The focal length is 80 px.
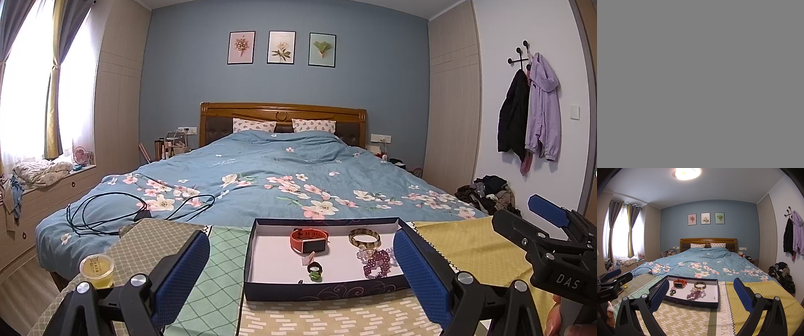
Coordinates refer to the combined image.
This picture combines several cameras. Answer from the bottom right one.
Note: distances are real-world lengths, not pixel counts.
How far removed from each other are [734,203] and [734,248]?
155.5 centimetres

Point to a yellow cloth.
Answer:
[769,289]

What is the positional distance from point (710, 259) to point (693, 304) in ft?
3.840

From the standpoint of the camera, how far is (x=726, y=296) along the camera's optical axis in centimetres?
30.5

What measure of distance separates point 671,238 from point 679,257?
1609 millimetres

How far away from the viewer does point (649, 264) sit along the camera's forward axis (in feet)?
3.373

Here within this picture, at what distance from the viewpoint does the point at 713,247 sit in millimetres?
2178

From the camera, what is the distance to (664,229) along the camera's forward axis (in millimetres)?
2732

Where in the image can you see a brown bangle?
[700,285]

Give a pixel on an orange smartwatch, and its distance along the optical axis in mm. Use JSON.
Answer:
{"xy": [679, 283], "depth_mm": 374}

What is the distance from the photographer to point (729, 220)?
2214mm

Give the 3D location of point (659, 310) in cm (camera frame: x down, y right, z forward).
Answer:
(18.9, -14.7, 20.9)

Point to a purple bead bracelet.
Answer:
[695,295]

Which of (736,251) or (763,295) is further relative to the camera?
(736,251)

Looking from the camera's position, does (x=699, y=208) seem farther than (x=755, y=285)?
Yes

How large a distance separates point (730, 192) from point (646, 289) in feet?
8.733

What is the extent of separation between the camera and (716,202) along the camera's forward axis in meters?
2.180

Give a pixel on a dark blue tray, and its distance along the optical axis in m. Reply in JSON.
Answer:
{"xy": [695, 303], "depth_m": 0.245}

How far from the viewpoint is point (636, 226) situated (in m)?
1.860

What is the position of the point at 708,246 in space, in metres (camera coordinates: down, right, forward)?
(-0.312, 0.214, 2.327)

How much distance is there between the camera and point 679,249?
261.9 cm
